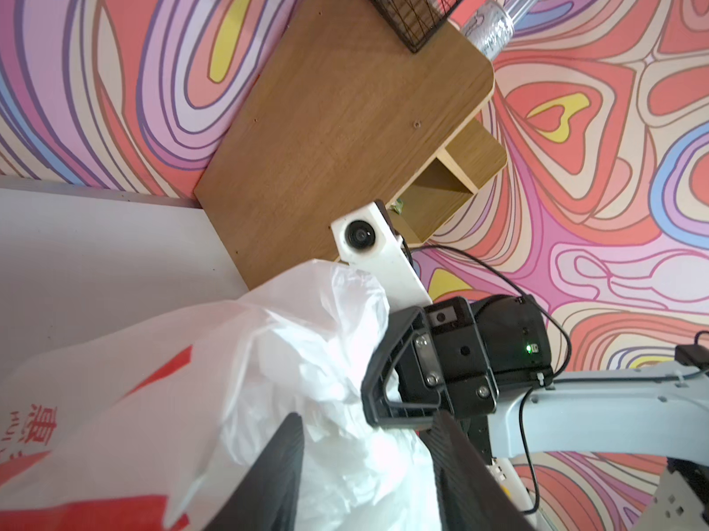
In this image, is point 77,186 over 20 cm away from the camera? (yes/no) Yes
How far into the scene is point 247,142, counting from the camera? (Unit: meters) 0.44 m
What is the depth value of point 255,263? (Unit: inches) 18 in
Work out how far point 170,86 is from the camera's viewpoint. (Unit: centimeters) 38 cm
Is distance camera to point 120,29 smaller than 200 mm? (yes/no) No
